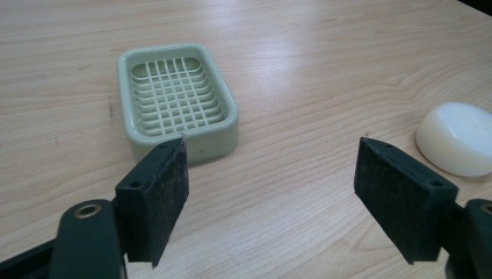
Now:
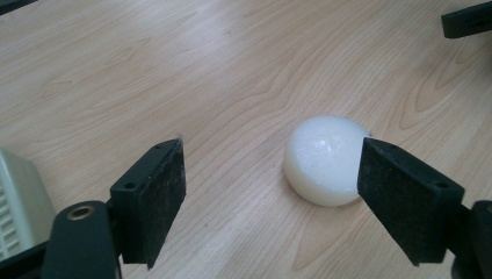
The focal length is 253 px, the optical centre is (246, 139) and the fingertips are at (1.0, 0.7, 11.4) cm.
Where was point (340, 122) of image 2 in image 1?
[480, 113]
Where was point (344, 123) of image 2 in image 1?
[483, 114]
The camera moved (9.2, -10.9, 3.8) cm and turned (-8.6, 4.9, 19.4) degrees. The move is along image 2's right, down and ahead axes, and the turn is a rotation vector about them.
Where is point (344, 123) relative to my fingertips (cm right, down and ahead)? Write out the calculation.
Match in image 1: (483, 114)
Lens distortion: small
With the camera's turn undone = (483, 114) rotated by (8.6, -4.9, -19.4) degrees = (429, 6)
Disparity in y = 6 - 123 = -117 px
Pixels from centre = 6 - 139 = -133 px
Depth = (focal length * move down - pixels from centre * move ahead) / disparity = (253 * (-10.9) - (-133) * 3.8) / (-117) = (-2757.7 - (-505.4)) / (-117) = -2252.3 / (-117) = 19.3 cm
Right of the camera = (x - centre x) * depth / focal length = (344 - 246) * 19.3 / 253 = 7.5 cm
Down from the camera = (y - centre y) * depth / focal length = (123 - 139) * 19.3 / 253 = -1.2 cm
From the fingertips = (right, down, depth) - fingertips = (7.5, -1.2, 19.3) - (1.0, 0.7, 11.4) = (6.5, -1.9, 7.9) cm
Between the fingers? no
